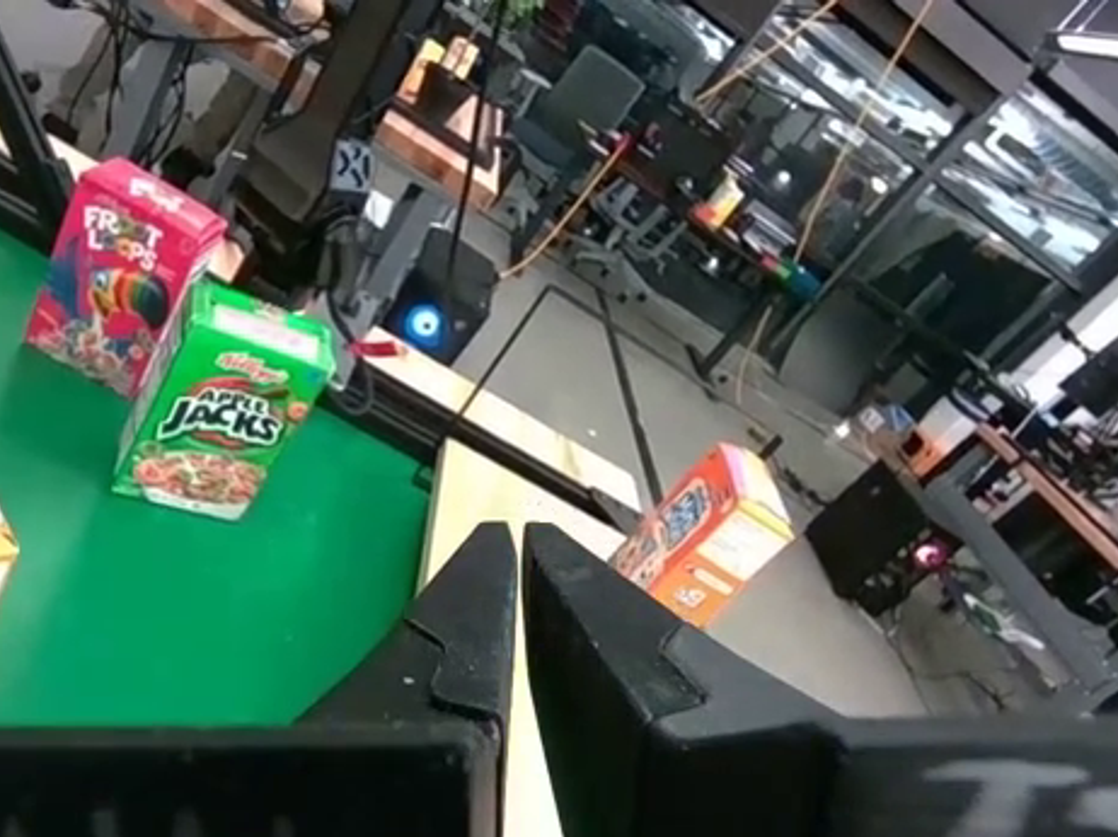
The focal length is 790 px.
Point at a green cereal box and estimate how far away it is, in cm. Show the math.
Pixel: (238, 371)
Endpoints: (145, 379), (289, 435)
Apparent size = sqrt((289 - 145)^2 + (435 - 379)^2) = 155 px
True size ≈ 7.7 cm
Depth = focal length * true size / apparent size = 790 * 7.7 / 155 = 39.2 cm
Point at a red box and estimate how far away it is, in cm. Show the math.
Pixel: (136, 243)
Endpoints: (64, 361), (166, 184)
Apparent size = sqrt((166 - 64)^2 + (361 - 184)^2) = 204 px
True size ≈ 12.3 cm
Depth = focal length * true size / apparent size = 790 * 12.3 / 204 = 47.6 cm
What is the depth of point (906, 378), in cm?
443.3
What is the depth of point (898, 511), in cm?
308.7
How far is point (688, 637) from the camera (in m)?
0.073
